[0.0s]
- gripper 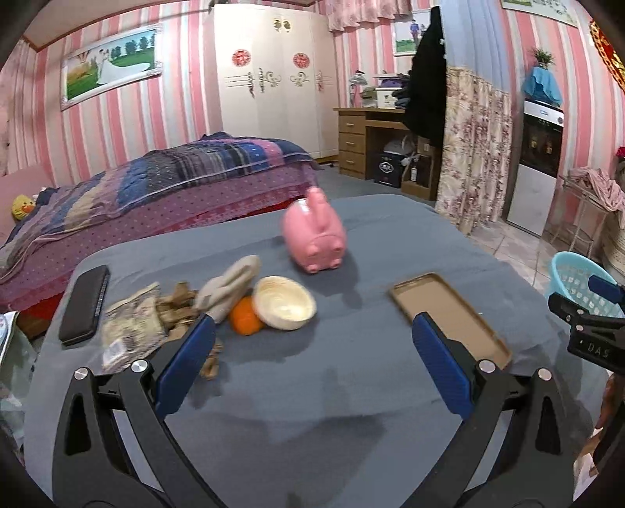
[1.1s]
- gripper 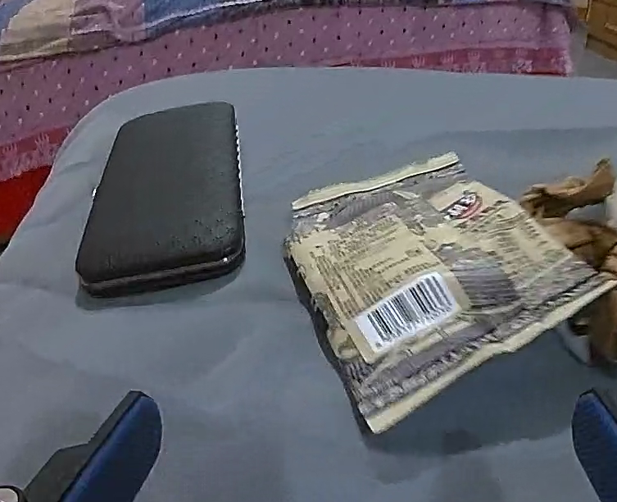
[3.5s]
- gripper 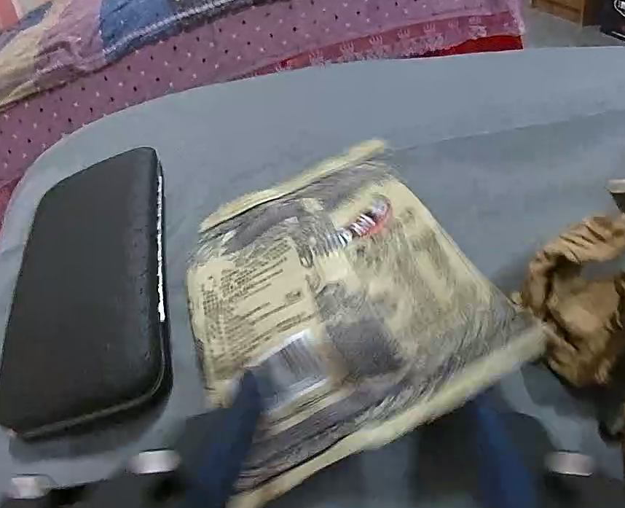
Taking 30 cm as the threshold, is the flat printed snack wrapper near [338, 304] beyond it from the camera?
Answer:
no
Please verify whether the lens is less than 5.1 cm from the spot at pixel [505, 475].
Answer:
no
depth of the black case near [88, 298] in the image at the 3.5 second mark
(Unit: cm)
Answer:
about 16.6 cm
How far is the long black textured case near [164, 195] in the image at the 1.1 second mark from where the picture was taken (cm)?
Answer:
about 24.8 cm
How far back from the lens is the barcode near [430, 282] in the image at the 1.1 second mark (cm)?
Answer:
about 17.0 cm
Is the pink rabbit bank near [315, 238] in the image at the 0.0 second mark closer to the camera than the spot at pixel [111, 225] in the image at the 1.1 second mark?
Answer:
no
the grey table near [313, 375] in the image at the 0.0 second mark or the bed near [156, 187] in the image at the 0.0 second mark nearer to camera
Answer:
the grey table
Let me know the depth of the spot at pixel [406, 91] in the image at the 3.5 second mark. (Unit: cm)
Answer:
about 25.2 cm
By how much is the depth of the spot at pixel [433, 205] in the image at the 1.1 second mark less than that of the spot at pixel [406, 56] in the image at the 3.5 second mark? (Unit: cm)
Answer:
79.0 cm
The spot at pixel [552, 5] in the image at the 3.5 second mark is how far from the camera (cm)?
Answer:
about 185.5 cm
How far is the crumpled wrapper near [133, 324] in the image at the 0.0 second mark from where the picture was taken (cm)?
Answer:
about 18.8 cm
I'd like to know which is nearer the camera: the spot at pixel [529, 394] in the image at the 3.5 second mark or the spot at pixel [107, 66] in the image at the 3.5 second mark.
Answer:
the spot at pixel [529, 394] in the image at the 3.5 second mark
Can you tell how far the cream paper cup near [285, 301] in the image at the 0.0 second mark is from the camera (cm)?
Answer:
about 22.8 cm
